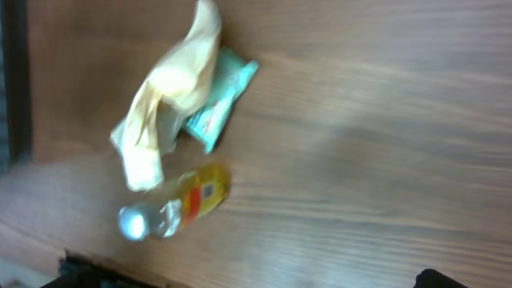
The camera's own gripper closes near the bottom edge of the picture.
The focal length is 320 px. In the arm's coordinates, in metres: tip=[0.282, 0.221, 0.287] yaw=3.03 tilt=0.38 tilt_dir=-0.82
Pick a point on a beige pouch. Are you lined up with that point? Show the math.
Beige pouch: at (174, 91)
Going straight down, the gripper lands at: (338, 155)
Offset right in the image: about -0.149 m
Offset up in the image: about 0.069 m
Image right, in the arm's axes = (cos(yaw), sin(yaw)) = (cos(3.03), sin(3.03)) = (-0.994, 0.111)
Image up, in the arm's axes = (-sin(yaw), cos(yaw)) = (-0.111, -0.994)
Move = offset right * image right + offset up * image up = -0.149 * (-0.994, 0.111) + 0.069 * (-0.111, -0.994) = (0.140, -0.085) m
Goal = tip + move = (0.282, 0.221) + (0.140, -0.085) = (0.422, 0.136) m
Length of the move = sqrt(0.140^2 + (-0.085)^2) = 0.164 m
Lined up (within 0.02 m)? 0.164 >= 0.02, so no
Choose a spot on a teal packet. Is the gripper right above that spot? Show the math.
Teal packet: at (234, 72)
Going straight down, the gripper lands at: (338, 155)
Offset right in the image: about -0.122 m
Offset up in the image: about 0.096 m
Image right, in the arm's axes = (cos(yaw), sin(yaw)) = (cos(3.03), sin(3.03)) = (-0.994, 0.111)
Image up, in the arm's axes = (-sin(yaw), cos(yaw)) = (-0.111, -0.994)
Move = offset right * image right + offset up * image up = -0.122 * (-0.994, 0.111) + 0.096 * (-0.111, -0.994) = (0.111, -0.109) m
Goal = tip + move = (0.282, 0.221) + (0.111, -0.109) = (0.393, 0.112) m
Length of the move = sqrt(0.111^2 + (-0.109)^2) = 0.156 m
Lined up (within 0.02 m)? 0.156 >= 0.02, so no
